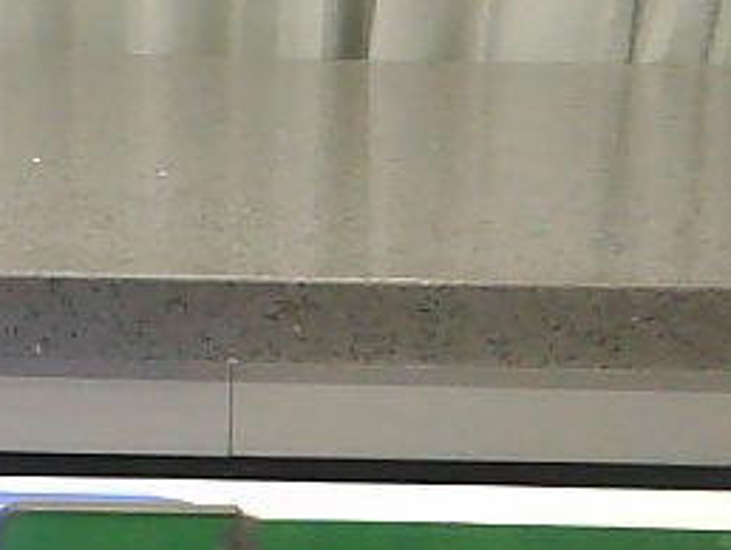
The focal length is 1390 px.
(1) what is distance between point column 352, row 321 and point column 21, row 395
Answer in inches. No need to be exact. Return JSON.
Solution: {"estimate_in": 6}
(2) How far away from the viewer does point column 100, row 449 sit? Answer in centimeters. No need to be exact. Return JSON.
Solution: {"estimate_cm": 62}
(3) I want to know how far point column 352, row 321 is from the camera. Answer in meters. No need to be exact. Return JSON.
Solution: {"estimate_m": 0.60}
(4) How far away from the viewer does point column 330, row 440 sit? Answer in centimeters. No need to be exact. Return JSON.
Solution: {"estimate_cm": 63}
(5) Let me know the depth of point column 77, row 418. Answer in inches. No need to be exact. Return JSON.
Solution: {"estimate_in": 24}
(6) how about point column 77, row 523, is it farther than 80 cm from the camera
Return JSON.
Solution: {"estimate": false}
